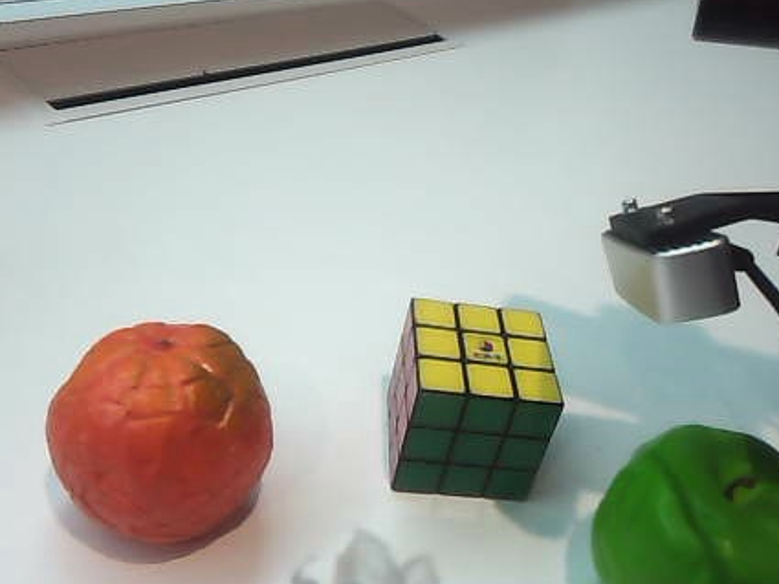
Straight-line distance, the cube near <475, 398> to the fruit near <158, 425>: four inches.
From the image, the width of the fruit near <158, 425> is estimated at three inches.
